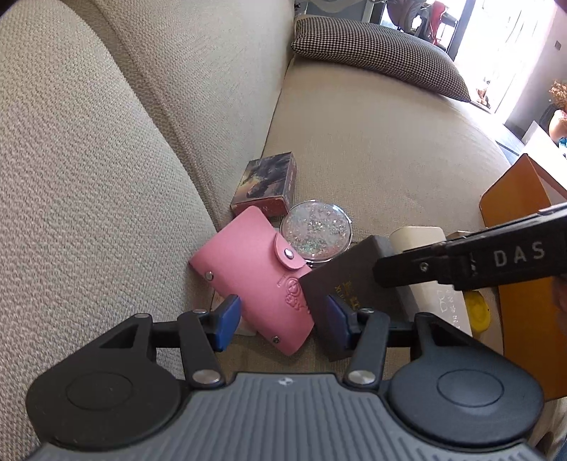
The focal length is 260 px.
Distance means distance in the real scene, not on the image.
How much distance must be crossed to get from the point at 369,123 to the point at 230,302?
392 millimetres

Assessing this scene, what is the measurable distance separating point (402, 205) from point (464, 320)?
0.16m

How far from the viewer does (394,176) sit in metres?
0.33

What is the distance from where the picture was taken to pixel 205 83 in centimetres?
19.6

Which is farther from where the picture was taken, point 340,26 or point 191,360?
point 340,26

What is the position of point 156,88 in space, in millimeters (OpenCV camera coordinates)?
(-90, -104, 146)

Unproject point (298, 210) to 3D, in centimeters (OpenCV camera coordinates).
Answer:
(1.3, -2.9, 27.2)

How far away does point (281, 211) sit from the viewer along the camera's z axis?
0.26 meters

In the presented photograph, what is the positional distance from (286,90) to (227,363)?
48.4 centimetres

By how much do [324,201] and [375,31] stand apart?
58.9 cm

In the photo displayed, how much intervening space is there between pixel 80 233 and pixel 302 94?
18.58 inches

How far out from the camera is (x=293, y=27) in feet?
1.88

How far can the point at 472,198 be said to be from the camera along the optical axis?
1.084 feet

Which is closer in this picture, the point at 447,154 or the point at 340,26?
the point at 447,154

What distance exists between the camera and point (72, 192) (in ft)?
0.28

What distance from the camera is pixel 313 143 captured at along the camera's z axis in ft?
1.18

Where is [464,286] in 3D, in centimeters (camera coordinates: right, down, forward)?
(7.4, 2.0, 9.1)

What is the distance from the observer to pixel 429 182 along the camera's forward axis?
33.2cm

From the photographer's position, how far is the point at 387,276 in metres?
0.14

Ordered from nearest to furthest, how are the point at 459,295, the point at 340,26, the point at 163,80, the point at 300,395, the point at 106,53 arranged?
the point at 300,395, the point at 106,53, the point at 163,80, the point at 459,295, the point at 340,26

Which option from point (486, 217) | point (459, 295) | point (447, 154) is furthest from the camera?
point (447, 154)

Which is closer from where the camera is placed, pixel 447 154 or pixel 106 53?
pixel 106 53

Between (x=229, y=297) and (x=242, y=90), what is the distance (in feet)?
0.81
